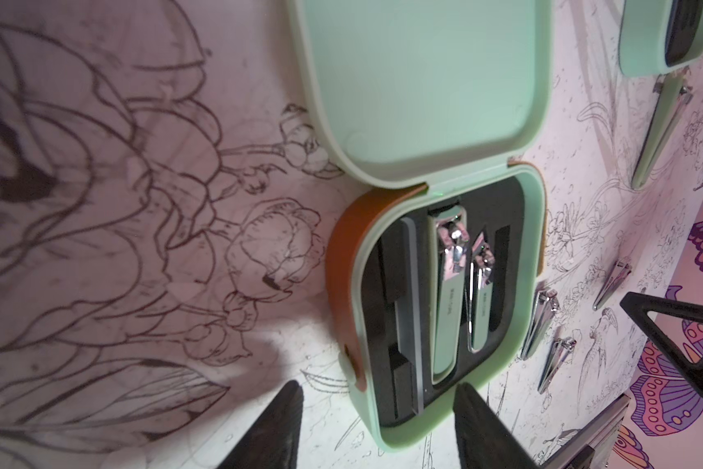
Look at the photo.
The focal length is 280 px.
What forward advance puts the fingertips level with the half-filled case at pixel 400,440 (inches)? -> 0.4 in
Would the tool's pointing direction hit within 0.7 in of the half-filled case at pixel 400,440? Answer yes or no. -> no
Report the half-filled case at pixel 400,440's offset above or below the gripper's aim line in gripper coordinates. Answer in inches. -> down: 1.6 in
